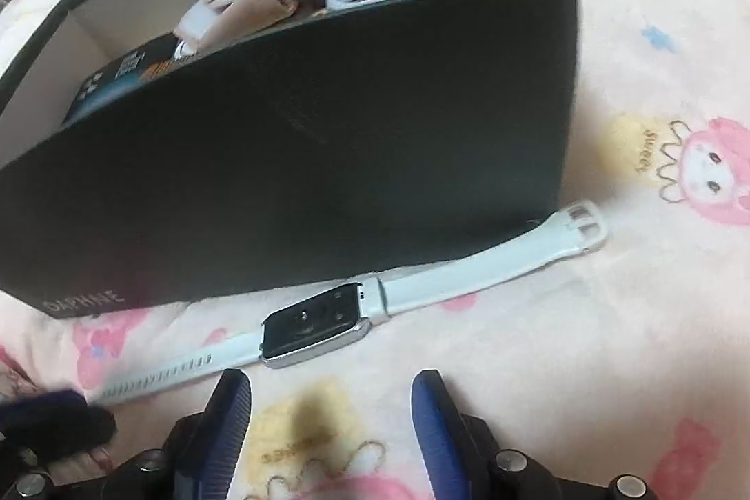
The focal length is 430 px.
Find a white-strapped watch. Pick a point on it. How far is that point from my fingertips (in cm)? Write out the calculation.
Where the fingertips would meet: at (334, 384), depth ≈ 12.9 cm
White-strapped watch: at (321, 324), depth ≈ 14.5 cm
Forward = object depth - fingertip depth = 14.5 - 12.9 = 1.6 cm
Right of the fingertips ≈ -0.4 cm
Down from the fingertips ≈ -1.7 cm
Straight-line distance = √(forward² + right² + down²) = √(1.6² + (-0.4)² + (-1.7)²) = 2.4 cm
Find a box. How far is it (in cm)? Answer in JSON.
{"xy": [402, 131], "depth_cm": 10.9}
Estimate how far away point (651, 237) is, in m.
0.120
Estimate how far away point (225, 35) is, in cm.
20.9
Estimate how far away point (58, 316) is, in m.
0.224
